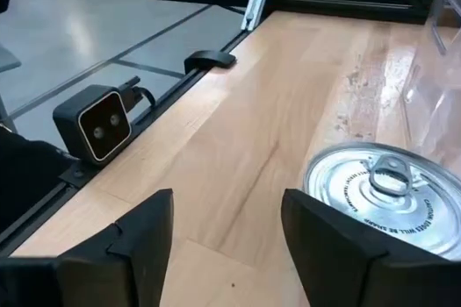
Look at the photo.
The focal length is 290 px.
Query: Along the approach axis only, how far from the fingertips to the silver can at column 395, row 197, in millimeters? Reply in plain English.
Result: Moving straight along its axis, the tool tip reaches the level of the silver can at column 395, row 197 after 36 mm.
Query: how much do we shift the wrist sideways to center the fingers on the silver can at column 395, row 197
[millimeters] Reply in plain English.
Result: The left/right displacement of the silver can at column 395, row 197 relative to the tool tip is 94 mm right.
